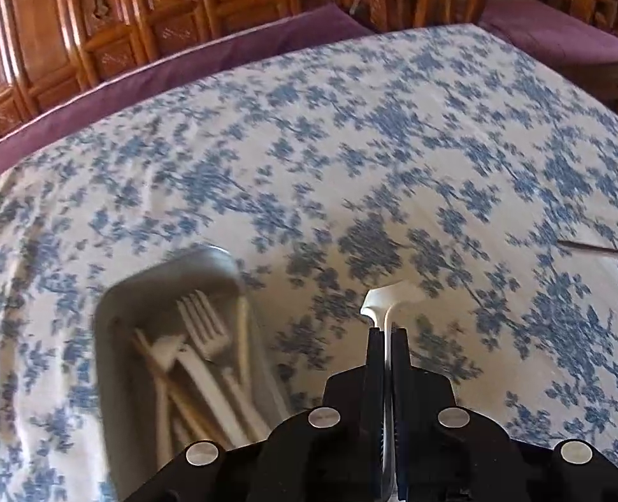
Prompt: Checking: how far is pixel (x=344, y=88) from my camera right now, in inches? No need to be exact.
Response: 20 in

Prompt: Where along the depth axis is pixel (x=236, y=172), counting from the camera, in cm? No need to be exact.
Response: 43 cm

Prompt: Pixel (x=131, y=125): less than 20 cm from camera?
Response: No

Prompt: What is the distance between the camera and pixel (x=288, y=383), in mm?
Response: 266 mm

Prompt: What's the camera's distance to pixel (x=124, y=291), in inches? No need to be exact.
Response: 11 in

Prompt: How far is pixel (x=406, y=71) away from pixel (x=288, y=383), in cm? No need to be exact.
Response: 48 cm

